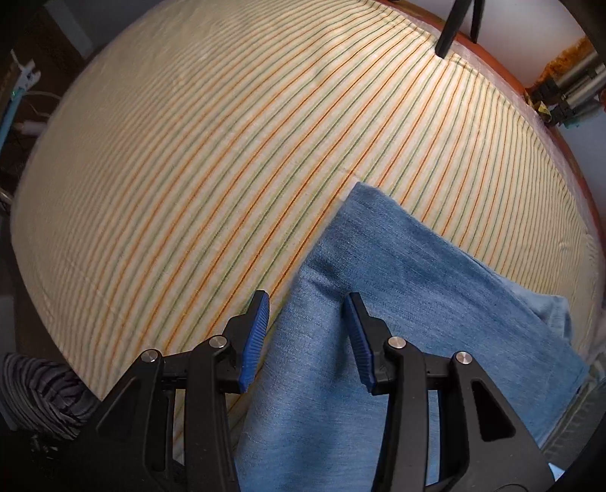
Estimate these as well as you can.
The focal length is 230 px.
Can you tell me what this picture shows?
A black gripper with two blue-padded fingers is held over a folded piece of blue fabric lying on a cream cloth with orange and green stripes.
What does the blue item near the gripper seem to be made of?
It seems to be made of denim or a similar woven fabric.
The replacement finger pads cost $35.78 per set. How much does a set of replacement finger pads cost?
A set of replacement finger pads costs $35.78.
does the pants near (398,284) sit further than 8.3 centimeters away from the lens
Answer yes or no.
Yes.
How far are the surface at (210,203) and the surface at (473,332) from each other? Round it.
19 centimeters.
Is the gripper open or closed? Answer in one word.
Open
